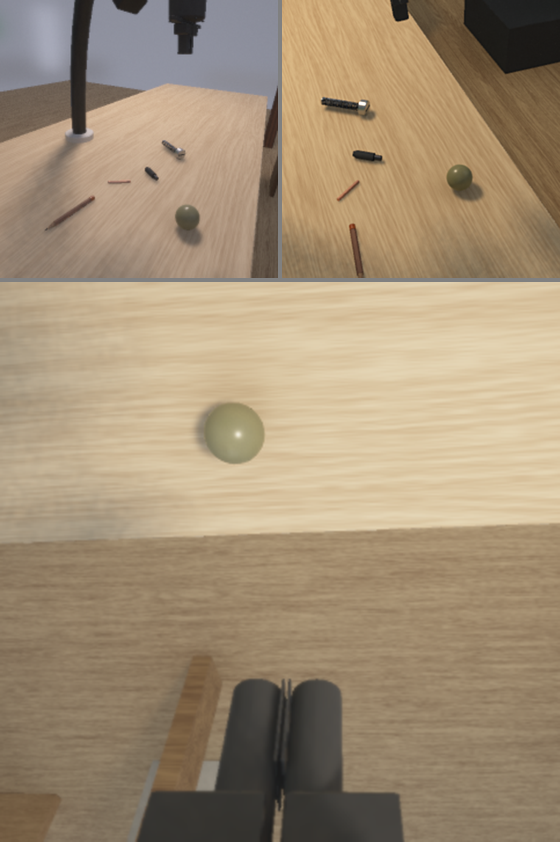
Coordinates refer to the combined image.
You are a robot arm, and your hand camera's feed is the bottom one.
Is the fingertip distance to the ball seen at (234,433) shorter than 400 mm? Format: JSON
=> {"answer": true}
